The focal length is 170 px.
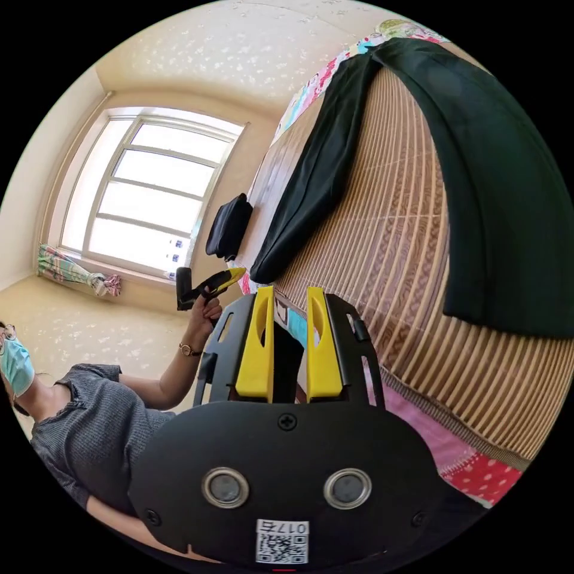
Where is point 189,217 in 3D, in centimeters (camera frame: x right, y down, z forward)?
(-103.6, -80.6, 149.5)

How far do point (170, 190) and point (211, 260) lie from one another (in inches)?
36.75

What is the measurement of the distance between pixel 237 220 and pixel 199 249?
3.023ft

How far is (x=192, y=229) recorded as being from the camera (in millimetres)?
1485

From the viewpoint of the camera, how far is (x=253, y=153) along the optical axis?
1334 mm

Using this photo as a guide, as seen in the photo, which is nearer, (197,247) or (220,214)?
(220,214)

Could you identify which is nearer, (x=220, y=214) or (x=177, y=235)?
(x=220, y=214)

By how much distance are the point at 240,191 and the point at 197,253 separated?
0.741m

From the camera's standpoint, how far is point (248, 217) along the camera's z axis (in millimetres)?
806

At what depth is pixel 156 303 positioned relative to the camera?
143.7cm

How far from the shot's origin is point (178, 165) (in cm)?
127.6

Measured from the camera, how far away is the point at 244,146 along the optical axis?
1.278m

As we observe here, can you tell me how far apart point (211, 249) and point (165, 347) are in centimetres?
87.1

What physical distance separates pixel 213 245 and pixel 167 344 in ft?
2.983

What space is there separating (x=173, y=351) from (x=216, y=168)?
6.028 feet

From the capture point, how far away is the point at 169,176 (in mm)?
1273

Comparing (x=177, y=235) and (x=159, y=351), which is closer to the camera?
(x=159, y=351)

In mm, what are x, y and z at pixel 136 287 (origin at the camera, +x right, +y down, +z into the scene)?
(-1552, -62, 1303)

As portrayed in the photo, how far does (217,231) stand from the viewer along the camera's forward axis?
0.849 m

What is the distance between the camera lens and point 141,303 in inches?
53.62

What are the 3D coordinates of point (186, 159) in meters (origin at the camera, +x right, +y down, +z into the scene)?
(-1.102, -1.459, 1.284)
